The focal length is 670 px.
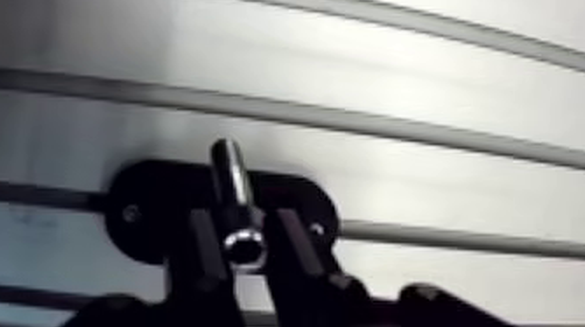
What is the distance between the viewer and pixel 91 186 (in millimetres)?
252

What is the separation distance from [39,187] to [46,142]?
0.018 m

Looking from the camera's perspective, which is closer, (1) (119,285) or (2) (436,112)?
(1) (119,285)

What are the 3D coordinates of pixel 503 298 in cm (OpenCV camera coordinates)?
(9.9, 6.3, 30.1)

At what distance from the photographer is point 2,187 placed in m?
0.246

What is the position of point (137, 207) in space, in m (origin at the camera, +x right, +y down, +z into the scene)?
(-0.056, 0.016, 0.239)

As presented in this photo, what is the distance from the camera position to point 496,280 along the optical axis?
299mm

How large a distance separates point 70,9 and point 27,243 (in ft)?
0.305

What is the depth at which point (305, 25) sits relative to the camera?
10.60 inches

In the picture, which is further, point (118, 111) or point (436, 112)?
point (436, 112)

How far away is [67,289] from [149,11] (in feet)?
0.374

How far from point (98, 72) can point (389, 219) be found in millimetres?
137

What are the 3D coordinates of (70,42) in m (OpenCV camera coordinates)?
(-0.085, -0.046, 0.244)

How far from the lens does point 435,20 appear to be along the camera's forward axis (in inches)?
10.61

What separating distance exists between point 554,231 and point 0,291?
0.244 m

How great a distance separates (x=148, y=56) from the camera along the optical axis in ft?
0.837

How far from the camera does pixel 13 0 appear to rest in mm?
235

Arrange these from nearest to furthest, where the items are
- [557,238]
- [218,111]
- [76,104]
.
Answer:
[76,104], [218,111], [557,238]

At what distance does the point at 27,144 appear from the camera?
0.806 feet

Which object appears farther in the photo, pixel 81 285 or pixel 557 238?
pixel 557 238

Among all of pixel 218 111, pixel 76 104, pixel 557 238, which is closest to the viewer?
pixel 76 104

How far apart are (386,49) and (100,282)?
0.148 m

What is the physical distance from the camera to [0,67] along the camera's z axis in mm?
239
